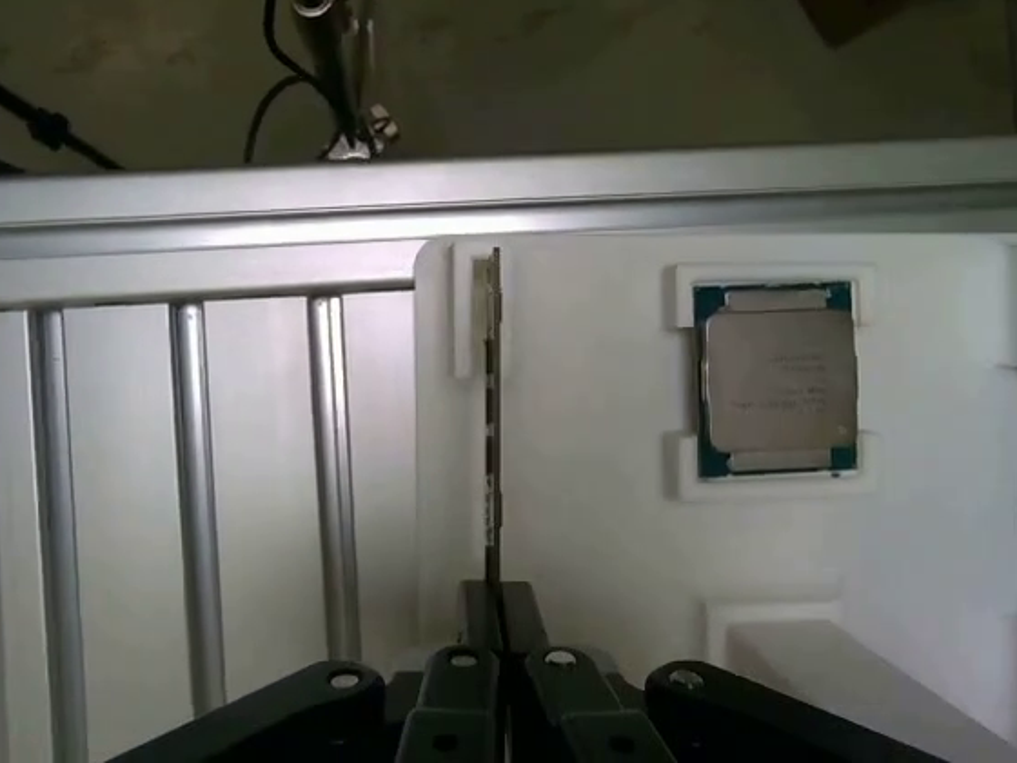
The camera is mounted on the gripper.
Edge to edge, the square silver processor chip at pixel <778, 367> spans 1.7 inches.
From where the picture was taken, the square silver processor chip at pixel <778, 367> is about 7.6 inches away.
